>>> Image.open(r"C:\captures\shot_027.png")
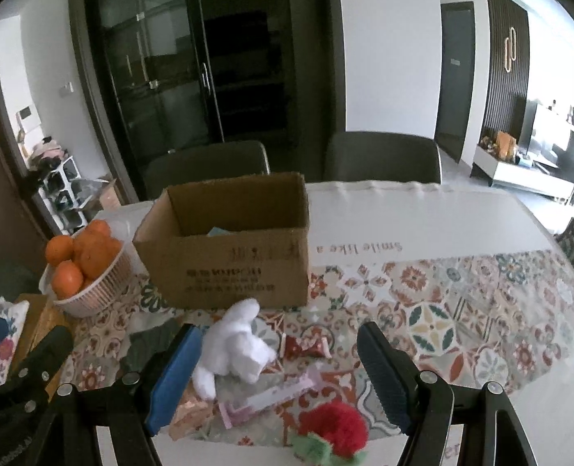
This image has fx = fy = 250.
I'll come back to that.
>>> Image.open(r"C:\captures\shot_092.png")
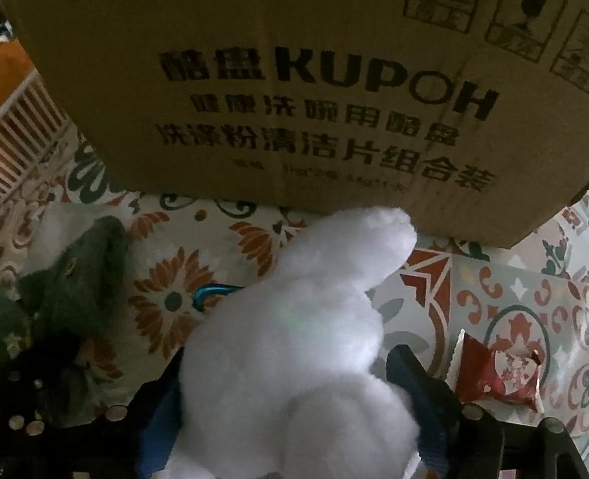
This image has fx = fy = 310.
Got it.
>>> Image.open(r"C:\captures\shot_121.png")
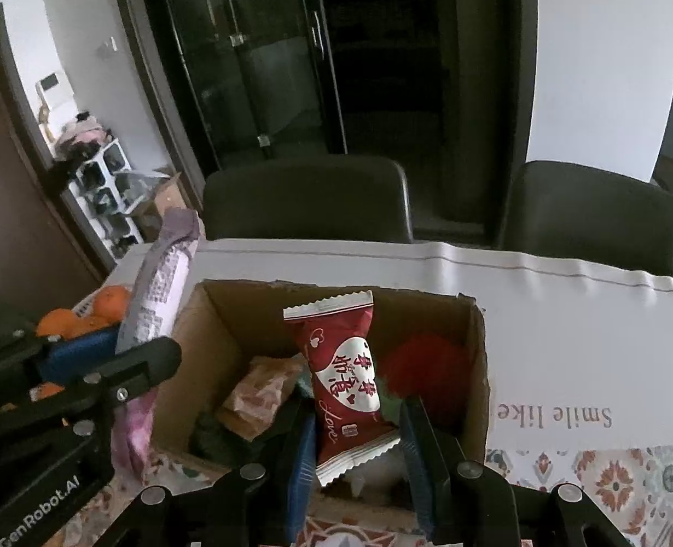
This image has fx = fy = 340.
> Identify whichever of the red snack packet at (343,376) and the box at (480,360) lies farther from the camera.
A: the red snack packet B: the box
B
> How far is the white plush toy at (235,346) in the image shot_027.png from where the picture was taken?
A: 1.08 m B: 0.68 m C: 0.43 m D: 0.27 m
D
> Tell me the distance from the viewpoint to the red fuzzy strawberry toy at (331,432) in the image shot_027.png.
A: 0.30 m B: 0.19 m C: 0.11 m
B
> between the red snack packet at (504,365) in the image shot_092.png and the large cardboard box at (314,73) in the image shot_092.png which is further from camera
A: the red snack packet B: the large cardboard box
A
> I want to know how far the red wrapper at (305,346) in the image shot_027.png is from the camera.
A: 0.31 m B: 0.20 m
A
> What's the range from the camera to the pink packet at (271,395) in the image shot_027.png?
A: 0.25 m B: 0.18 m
A
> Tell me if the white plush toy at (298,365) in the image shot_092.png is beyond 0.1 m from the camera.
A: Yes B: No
B
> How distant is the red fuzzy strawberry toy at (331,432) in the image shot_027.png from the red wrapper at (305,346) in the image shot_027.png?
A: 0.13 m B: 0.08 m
A
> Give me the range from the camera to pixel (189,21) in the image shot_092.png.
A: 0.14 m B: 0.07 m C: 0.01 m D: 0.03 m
B
